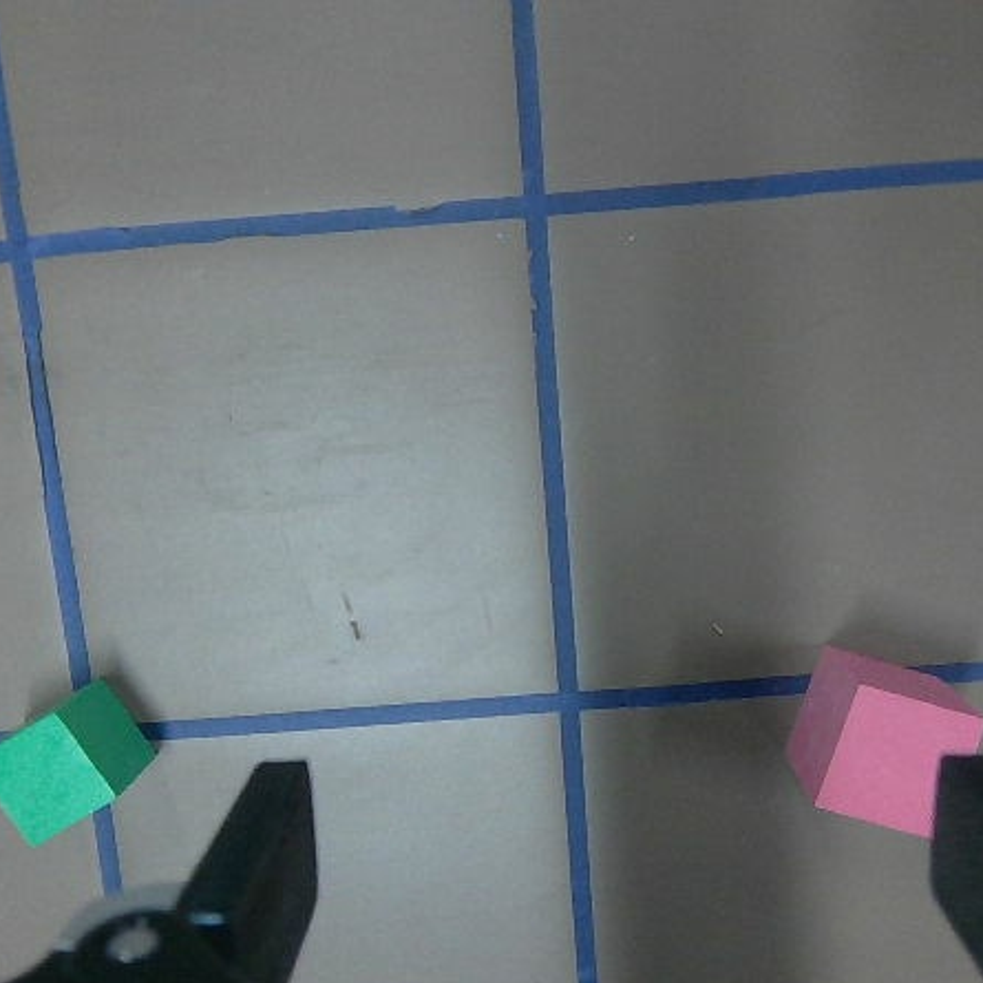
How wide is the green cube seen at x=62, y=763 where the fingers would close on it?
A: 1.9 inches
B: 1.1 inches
A
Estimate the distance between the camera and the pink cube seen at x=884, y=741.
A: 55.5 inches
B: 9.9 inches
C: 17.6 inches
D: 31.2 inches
C
